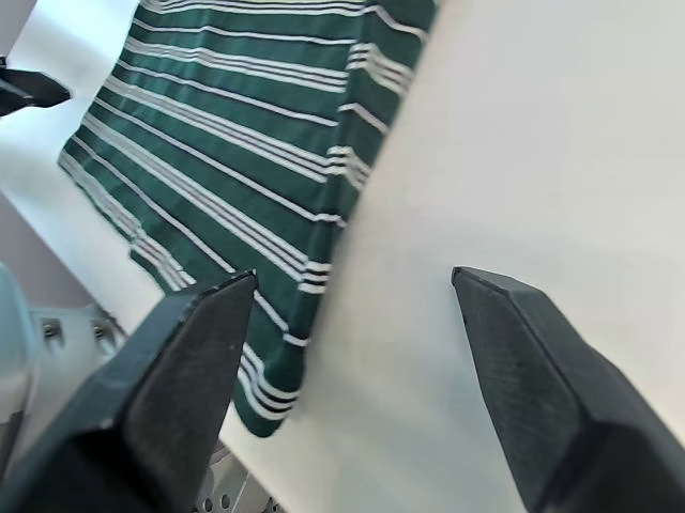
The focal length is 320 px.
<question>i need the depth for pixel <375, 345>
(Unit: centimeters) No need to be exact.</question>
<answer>Roughly 12 centimeters.</answer>
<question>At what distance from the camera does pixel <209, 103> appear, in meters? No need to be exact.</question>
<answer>Roughly 0.19 meters.</answer>
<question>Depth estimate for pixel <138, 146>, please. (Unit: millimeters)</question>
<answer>Roughly 229 millimeters.</answer>
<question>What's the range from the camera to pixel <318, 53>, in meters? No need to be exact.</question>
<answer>Roughly 0.15 meters.</answer>
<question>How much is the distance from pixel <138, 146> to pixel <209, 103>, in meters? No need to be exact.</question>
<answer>Roughly 0.08 meters.</answer>
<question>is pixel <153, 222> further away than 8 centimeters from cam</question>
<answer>Yes.</answer>
